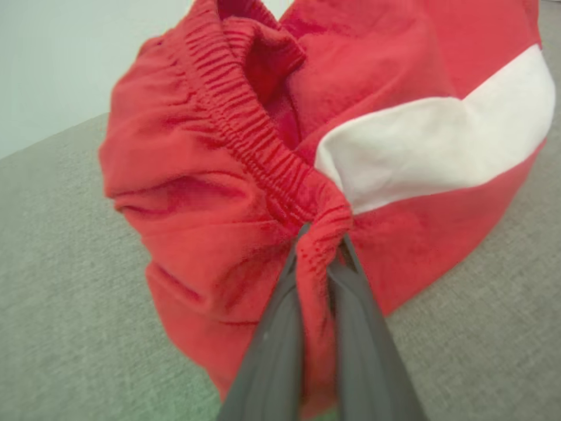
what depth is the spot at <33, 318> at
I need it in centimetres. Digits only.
11.9
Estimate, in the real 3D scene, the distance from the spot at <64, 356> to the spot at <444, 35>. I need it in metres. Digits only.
0.214
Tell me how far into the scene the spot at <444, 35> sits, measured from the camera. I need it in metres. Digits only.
0.130
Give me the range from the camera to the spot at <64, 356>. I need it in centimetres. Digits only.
10.6
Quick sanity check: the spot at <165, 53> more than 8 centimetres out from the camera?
yes
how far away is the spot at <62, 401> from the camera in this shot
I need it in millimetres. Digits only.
96
